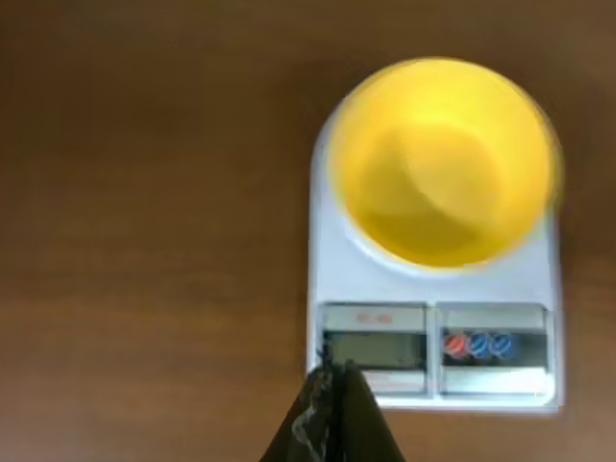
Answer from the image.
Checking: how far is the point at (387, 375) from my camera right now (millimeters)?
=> 289 millimeters from the camera.
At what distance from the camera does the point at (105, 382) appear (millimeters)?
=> Roughly 323 millimeters from the viewpoint.
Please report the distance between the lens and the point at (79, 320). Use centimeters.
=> The point at (79, 320) sits about 33.5 centimeters away.
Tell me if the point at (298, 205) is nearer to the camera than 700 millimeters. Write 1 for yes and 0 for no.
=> 1
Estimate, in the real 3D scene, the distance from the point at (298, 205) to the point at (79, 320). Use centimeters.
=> 16.6 centimeters
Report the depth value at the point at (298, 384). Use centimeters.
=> It's roughly 30.9 centimeters from the lens.
